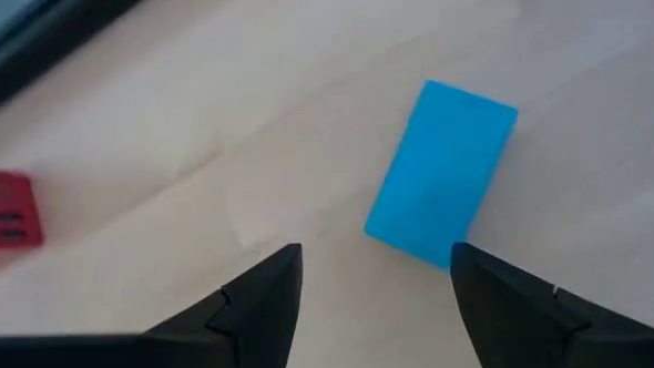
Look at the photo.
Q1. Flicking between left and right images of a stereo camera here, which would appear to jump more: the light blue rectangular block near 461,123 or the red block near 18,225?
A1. the light blue rectangular block

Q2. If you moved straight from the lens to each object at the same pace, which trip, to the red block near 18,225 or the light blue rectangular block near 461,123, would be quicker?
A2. the light blue rectangular block

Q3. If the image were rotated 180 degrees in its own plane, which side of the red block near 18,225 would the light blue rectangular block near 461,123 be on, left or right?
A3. left

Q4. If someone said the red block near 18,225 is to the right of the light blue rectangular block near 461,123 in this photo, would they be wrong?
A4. yes

